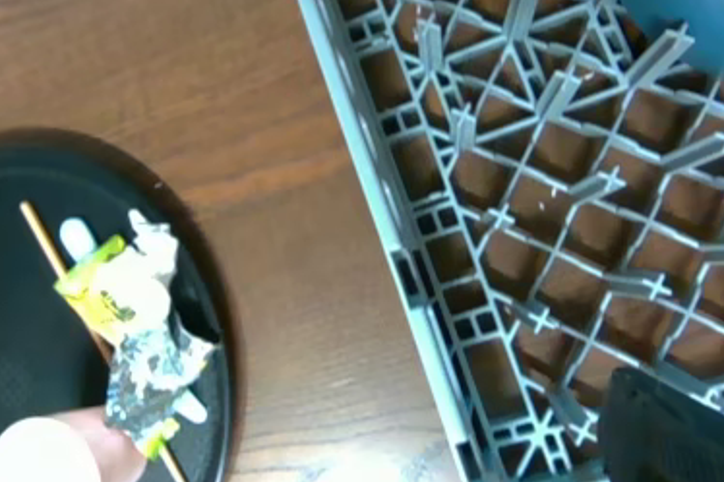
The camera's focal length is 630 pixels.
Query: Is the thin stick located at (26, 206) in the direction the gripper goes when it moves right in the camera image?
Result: no
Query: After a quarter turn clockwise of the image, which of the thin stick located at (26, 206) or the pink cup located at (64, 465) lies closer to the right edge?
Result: the thin stick
